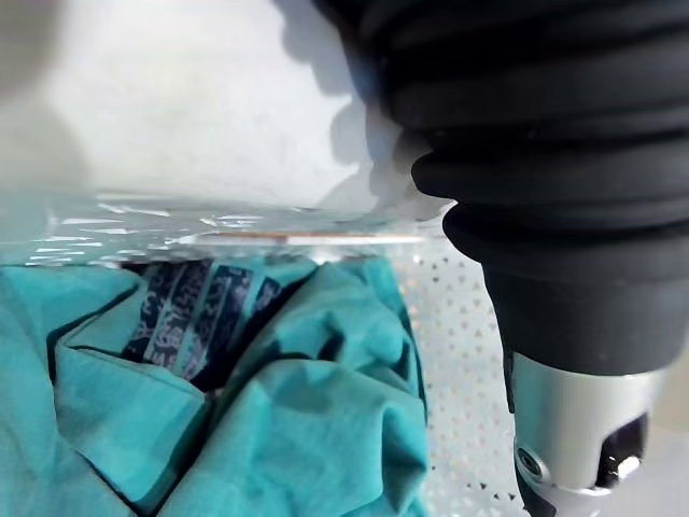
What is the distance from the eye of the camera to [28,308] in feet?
0.434

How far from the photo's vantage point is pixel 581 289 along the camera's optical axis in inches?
2.31

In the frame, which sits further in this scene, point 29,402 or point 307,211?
point 29,402

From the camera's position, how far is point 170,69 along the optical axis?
4.7 centimetres

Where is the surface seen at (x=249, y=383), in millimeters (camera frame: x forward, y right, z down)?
(145, -47, 51)

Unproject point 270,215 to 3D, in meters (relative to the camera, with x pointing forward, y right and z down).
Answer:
(0.079, -0.020, -0.013)

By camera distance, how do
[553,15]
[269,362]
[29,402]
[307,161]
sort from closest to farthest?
1. [553,15]
2. [307,161]
3. [29,402]
4. [269,362]

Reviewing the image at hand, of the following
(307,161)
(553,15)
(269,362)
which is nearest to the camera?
(553,15)

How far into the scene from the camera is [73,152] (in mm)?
50

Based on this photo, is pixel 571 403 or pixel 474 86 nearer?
pixel 474 86

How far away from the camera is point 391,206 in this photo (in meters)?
0.080

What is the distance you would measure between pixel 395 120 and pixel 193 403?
0.464 feet

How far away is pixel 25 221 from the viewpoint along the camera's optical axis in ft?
0.238

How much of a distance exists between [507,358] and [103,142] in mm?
99

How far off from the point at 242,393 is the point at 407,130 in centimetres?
12.6

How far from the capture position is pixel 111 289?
0.522 feet

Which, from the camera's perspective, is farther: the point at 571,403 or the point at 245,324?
the point at 245,324

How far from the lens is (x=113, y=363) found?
0.134 m

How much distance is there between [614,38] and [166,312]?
0.187 m

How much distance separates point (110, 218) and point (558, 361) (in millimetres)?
105

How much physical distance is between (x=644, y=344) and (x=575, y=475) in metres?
0.053

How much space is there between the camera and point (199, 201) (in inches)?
2.59

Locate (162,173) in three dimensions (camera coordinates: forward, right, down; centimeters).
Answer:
(5.7, -3.4, -1.7)
